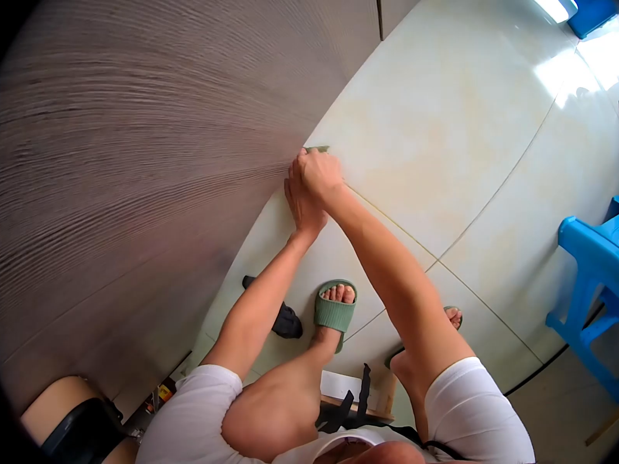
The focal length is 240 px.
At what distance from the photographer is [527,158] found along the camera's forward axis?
13.51 inches

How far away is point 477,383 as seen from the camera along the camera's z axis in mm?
151

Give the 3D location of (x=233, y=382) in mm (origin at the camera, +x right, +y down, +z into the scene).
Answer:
(-93, 177, 228)

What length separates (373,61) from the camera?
39.1cm

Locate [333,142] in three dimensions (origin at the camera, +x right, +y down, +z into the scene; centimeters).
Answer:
(4.9, -18.7, 47.1)

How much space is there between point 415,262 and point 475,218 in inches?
11.29

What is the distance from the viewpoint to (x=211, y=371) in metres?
0.223

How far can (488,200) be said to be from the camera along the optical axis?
0.406 metres

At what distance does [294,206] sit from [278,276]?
0.161 metres

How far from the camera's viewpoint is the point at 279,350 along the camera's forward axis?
66.0 centimetres

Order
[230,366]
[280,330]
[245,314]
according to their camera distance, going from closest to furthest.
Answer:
[230,366], [245,314], [280,330]

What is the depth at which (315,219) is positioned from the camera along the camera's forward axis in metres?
0.459

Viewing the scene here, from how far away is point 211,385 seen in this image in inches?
7.92

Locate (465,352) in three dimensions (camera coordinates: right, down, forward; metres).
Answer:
(0.159, 0.129, 0.185)

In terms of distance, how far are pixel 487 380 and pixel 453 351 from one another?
0.180 feet

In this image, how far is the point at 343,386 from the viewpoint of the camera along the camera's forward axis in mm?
571

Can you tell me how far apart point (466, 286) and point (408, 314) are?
1.166 ft

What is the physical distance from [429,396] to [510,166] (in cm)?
48.5

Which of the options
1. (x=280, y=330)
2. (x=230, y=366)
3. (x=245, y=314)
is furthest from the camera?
(x=280, y=330)

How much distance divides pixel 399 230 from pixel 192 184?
0.428m

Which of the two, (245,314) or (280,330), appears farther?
(280,330)
